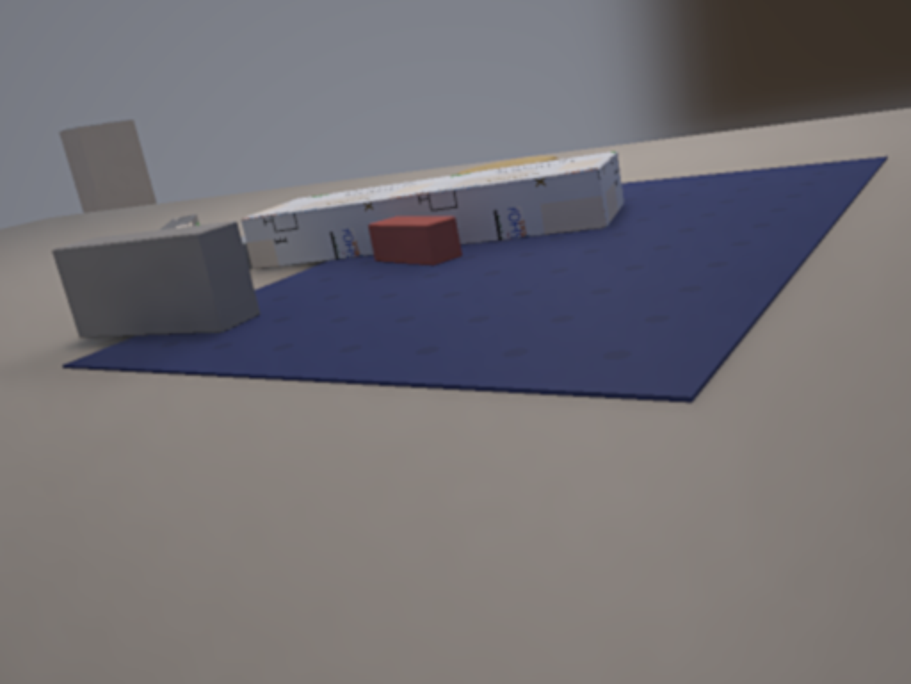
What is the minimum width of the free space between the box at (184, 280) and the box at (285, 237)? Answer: about 122 millimetres
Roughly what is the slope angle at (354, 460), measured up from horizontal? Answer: about 0 deg
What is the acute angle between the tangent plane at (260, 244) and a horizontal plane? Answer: about 90 deg
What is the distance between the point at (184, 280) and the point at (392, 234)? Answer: about 141 millimetres
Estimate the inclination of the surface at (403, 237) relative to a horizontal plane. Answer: about 90 deg
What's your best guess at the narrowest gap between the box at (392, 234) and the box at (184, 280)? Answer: about 106 millimetres
